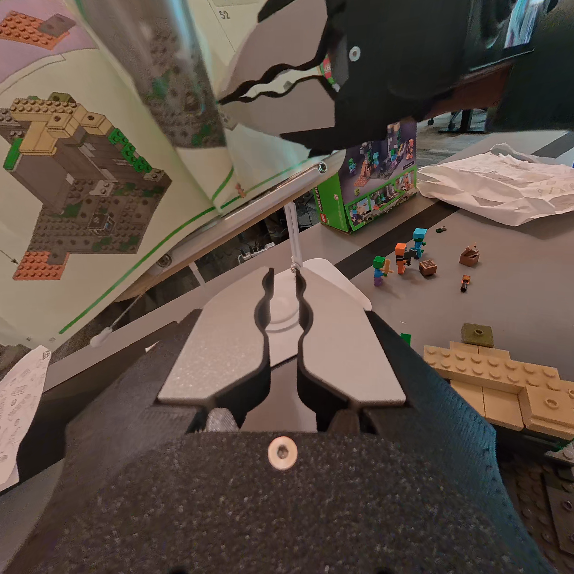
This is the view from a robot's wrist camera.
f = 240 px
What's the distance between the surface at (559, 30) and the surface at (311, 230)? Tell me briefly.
The distance is about 41.6 cm.
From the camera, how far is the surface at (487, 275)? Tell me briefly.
Estimated at 30.9 cm.
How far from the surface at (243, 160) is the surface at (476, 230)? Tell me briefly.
approx 37.3 cm
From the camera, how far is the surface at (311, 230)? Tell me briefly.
I'd estimate 51.9 cm.
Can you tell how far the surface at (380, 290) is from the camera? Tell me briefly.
That's 34.0 cm.
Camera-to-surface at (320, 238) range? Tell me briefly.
Its depth is about 48.5 cm.
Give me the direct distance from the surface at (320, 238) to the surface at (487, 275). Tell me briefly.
Looks like 27.3 cm.
